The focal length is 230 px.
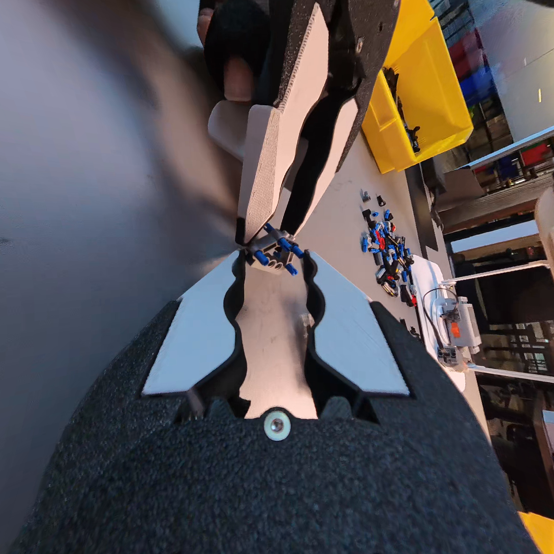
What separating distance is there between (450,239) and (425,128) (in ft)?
5.341

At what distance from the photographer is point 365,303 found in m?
0.093

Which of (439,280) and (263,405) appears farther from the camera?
(439,280)

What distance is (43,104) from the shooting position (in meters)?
0.105

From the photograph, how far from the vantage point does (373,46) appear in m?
0.127

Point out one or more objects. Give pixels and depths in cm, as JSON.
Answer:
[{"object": "yellow bin", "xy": [419, 99], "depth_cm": 49.1}]

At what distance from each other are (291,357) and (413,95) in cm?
61.7

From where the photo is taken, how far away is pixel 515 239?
2912mm

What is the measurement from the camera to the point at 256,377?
5.82 inches

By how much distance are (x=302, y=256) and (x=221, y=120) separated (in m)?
0.089

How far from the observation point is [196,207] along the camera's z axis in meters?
0.145

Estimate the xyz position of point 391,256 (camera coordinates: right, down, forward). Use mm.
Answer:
(161, -28, 325)

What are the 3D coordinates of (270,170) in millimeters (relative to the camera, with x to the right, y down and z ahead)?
(-3, -51, 111)

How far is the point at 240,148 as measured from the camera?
0.403 feet

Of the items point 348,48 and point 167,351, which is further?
point 348,48

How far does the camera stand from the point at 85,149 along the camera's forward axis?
0.369ft

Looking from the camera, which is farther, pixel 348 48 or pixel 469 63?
pixel 469 63

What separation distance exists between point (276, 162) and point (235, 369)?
0.092m
